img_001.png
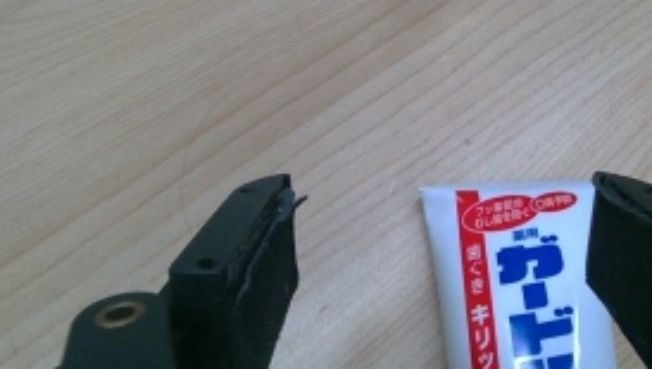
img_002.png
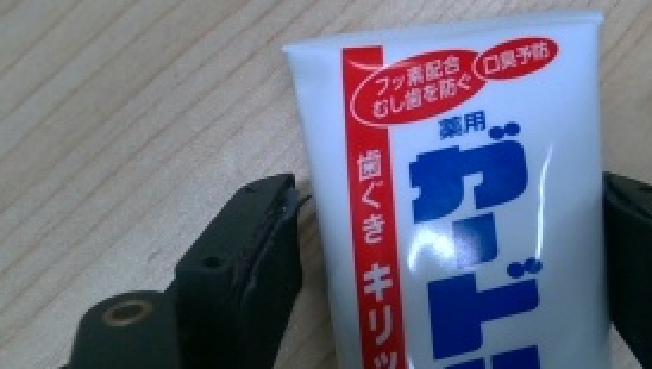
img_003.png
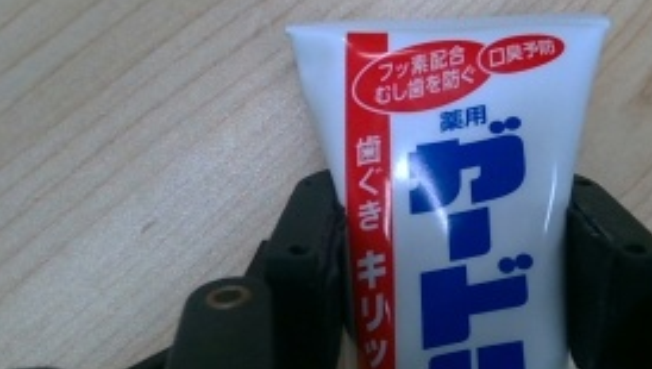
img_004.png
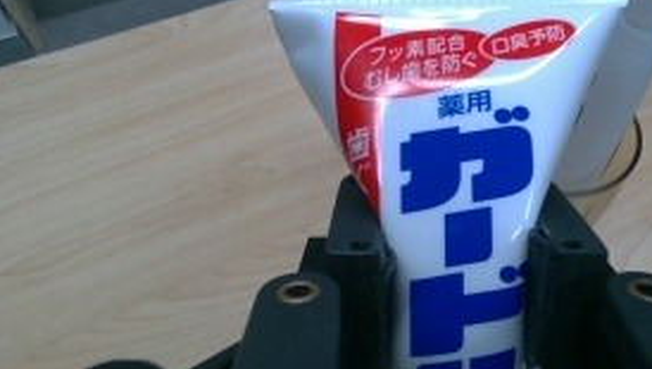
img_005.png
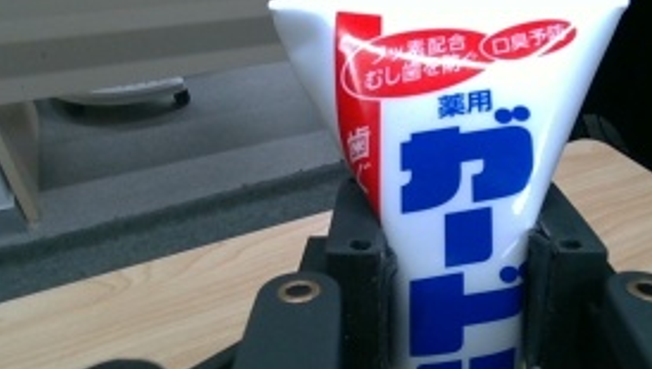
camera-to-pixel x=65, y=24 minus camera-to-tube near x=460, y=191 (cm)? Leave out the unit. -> 104.0
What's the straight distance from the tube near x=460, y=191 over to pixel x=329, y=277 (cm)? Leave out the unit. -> 2.4
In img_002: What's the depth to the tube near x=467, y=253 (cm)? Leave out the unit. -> 8.1
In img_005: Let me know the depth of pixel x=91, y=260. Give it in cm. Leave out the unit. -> 118.7
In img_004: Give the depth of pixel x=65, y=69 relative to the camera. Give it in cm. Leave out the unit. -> 39.4
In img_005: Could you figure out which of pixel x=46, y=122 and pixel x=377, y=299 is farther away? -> pixel x=46, y=122
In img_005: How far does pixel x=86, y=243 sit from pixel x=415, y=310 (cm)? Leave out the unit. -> 127.7
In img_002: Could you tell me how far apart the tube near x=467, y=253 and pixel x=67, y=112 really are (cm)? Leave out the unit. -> 9.0
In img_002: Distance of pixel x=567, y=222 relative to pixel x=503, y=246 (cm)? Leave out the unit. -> 1.2
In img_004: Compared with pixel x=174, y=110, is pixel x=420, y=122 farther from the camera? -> no
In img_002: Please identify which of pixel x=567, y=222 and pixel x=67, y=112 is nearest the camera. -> pixel x=567, y=222
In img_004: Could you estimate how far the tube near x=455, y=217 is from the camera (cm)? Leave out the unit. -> 8.0
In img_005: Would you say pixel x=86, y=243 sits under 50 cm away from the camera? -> no
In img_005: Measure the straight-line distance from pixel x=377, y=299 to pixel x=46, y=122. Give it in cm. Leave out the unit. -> 180.4
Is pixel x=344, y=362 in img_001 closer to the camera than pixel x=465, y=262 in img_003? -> no
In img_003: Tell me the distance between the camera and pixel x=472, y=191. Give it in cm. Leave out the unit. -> 8.7
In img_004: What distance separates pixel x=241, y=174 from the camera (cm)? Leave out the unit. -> 32.6
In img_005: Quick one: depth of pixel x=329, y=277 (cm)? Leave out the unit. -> 7.7
